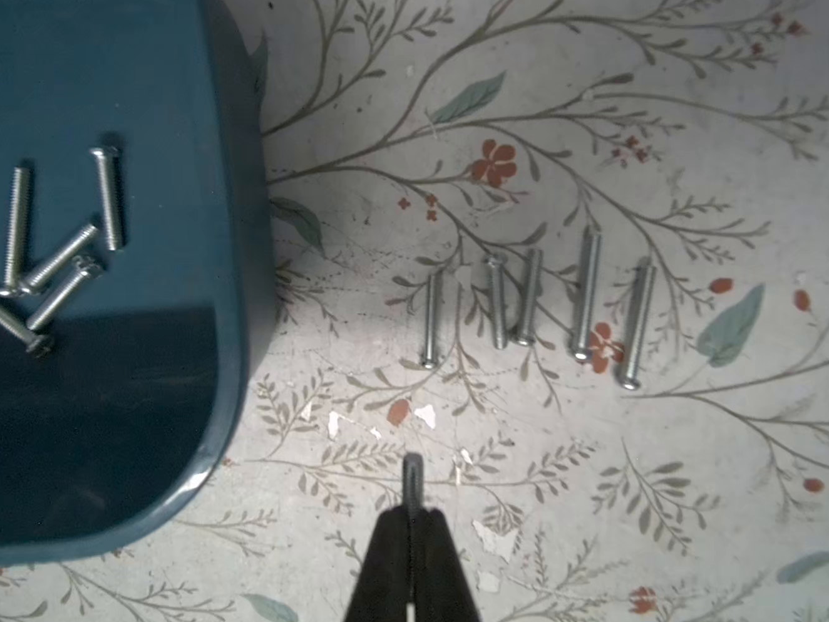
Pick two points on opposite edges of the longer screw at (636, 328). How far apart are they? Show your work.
Real size ≈ 4.6 cm
Endpoints: (628, 389), (646, 259)
Size in pixels = √((646 - 628)² + (389 - 259)²) = 131 px
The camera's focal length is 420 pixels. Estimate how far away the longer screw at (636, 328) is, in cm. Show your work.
Depth = focal length · real size / size in pixels = 420 · 4.6 / 131 = 14.7 cm
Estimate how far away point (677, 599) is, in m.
0.18
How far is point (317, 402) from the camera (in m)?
0.17
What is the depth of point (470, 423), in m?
0.17
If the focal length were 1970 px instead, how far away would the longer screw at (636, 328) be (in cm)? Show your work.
Depth = focal length · real size / size in pixels = 1970 · 4.6 / 131 = 69.2 cm
